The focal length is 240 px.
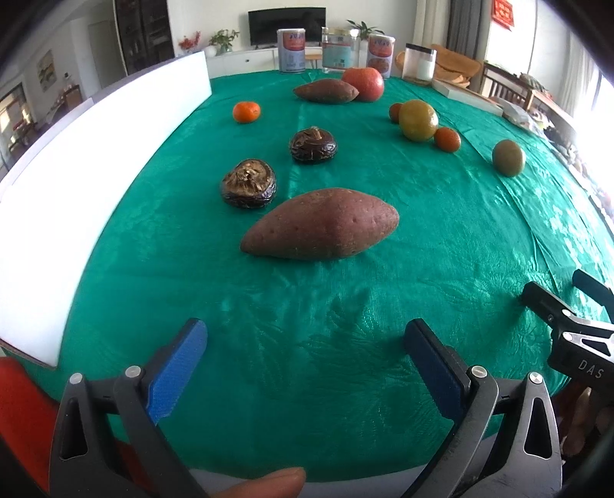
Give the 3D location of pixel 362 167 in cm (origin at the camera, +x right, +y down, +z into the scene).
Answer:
(4.9, -7.3, 18.6)

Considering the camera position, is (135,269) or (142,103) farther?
(142,103)

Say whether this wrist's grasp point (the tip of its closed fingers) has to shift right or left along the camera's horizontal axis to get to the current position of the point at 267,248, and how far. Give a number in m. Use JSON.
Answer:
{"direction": "left", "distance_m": 0.019}

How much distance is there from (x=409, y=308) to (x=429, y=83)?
2.060 ft

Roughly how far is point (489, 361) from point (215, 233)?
18.4 cm

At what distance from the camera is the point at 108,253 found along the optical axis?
0.137 m

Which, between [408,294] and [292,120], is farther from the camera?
[292,120]

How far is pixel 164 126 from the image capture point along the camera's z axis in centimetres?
22.7

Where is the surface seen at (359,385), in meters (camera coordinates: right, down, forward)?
(0.025, 0.059, 0.093)

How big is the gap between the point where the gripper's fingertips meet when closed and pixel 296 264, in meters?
0.029

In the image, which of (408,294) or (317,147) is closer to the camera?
(408,294)

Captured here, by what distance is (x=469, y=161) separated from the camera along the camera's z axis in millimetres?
209

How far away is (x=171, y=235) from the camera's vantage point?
0.478 ft

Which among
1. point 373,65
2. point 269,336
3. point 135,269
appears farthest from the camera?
point 373,65

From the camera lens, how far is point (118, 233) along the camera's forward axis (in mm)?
148

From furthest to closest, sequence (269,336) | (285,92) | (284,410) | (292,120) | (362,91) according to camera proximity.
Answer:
(285,92) > (362,91) > (292,120) > (269,336) > (284,410)

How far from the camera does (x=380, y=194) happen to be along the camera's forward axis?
166 millimetres

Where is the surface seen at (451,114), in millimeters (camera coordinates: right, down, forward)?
(265, -251, 310)

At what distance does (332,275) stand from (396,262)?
0.039 metres

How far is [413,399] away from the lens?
0.087 m

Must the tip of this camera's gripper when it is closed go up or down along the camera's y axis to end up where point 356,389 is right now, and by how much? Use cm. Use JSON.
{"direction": "down", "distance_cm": 2.6}

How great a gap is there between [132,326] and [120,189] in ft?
0.470

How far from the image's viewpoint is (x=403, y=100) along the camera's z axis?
32.1 centimetres

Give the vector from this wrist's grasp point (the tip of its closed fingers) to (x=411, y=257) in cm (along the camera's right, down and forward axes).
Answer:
(6.5, -3.3, 0.2)

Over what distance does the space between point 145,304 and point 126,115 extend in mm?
188

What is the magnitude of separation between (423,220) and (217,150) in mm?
198

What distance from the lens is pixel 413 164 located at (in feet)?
0.634
